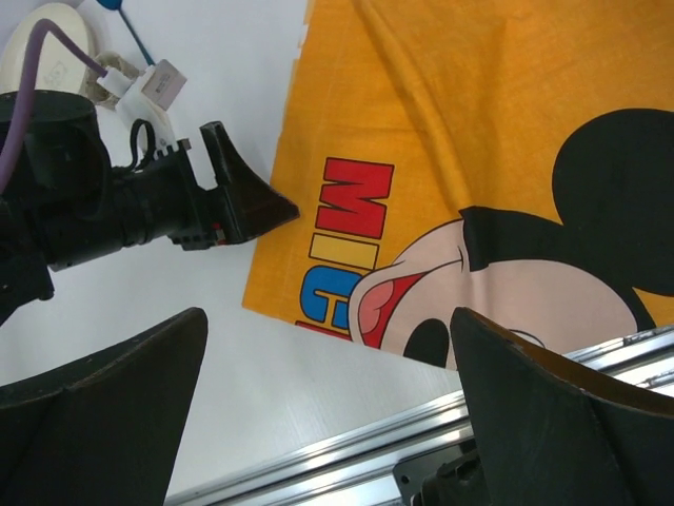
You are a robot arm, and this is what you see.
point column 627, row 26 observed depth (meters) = 0.35
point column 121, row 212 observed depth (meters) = 0.31
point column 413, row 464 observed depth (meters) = 0.37
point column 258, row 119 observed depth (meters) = 0.47
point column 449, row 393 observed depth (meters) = 0.37
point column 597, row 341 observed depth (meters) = 0.34
